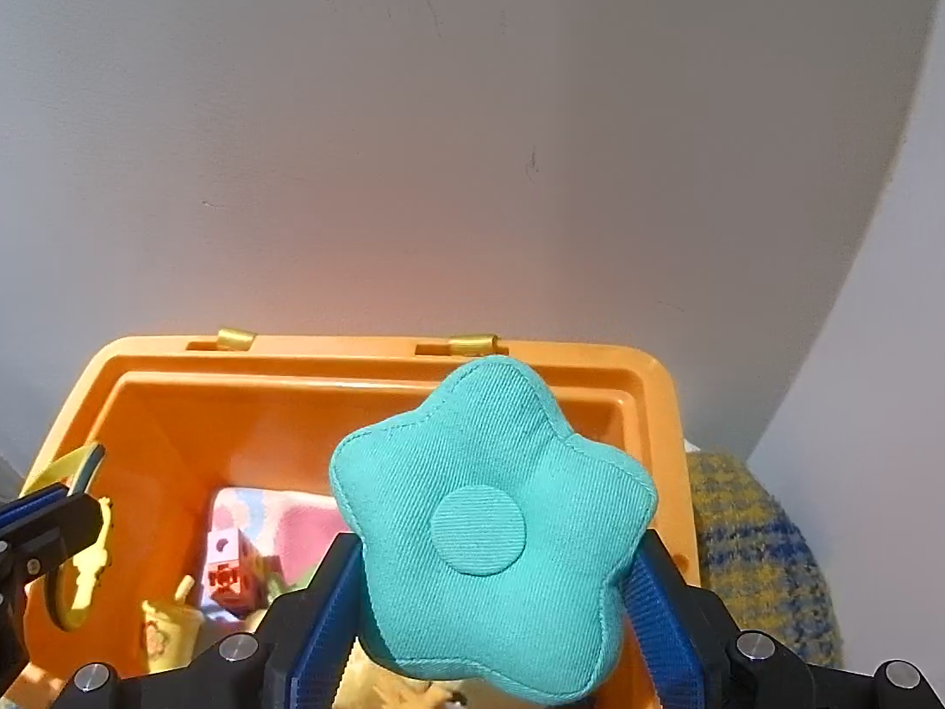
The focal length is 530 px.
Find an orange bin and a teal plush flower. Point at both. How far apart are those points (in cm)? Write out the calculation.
Orange bin: pixel (187, 415), depth: about 26.4 cm
Teal plush flower: pixel (498, 528), depth: about 10.9 cm
Difference across the image: about 16.7 cm
Depth difference = 26.4 - 10.9 = 15.5 cm
Straight-line distance = sqrt(difference across the image^2 + depth difference^2) = sqrt(16.7^2 + 15.5^2) = 22.8 cm
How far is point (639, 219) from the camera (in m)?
0.27
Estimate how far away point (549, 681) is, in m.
0.10
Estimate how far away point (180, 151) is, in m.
0.24
